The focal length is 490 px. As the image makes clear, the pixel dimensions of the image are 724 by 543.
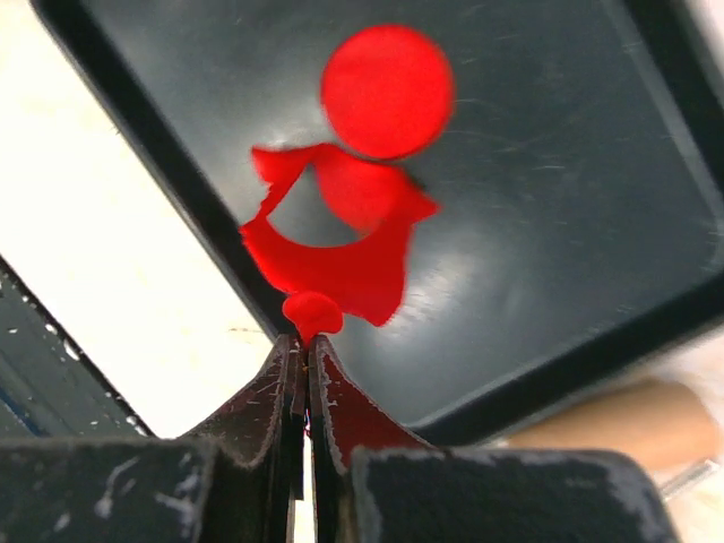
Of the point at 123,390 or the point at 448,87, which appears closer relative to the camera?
the point at 448,87

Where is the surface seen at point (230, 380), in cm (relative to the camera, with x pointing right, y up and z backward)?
(-8.1, -6.7, -29.5)

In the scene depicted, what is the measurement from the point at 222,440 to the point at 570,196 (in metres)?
0.236

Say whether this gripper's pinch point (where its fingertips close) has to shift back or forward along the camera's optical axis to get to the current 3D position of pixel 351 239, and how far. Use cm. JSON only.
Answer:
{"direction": "forward", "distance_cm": 12.1}

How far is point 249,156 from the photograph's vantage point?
258mm

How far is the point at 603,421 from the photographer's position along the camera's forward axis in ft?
0.858

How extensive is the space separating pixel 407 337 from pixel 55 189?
220 millimetres

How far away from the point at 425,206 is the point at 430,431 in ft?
0.433

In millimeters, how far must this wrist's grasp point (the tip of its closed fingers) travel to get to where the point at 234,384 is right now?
167

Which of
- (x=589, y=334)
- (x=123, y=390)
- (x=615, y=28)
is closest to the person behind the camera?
(x=615, y=28)

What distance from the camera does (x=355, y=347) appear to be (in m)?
0.285

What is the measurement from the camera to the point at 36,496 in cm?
2.9

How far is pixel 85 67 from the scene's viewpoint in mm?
227

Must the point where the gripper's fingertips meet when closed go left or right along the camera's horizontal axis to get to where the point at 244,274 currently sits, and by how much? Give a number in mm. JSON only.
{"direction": "left", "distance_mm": 46}

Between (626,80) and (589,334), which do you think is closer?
(626,80)

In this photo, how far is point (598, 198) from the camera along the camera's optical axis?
0.260 metres

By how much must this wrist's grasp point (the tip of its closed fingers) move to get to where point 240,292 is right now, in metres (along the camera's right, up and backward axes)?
(-0.047, 0.010, -0.104)

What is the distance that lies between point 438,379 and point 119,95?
231 millimetres

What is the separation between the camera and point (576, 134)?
0.252 m

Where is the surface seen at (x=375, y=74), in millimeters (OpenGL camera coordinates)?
(6, 97, -243)

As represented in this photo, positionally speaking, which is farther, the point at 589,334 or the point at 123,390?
the point at 123,390

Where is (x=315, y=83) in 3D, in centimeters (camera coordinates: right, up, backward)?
(-2.4, 9.6, -24.8)

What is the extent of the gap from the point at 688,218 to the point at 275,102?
219 mm

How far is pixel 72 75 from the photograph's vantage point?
0.250 metres

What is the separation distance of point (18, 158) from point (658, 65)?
0.337 meters

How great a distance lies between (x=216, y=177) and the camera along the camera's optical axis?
26.1cm

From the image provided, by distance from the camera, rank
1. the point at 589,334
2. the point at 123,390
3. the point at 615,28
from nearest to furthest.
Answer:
the point at 615,28 → the point at 589,334 → the point at 123,390
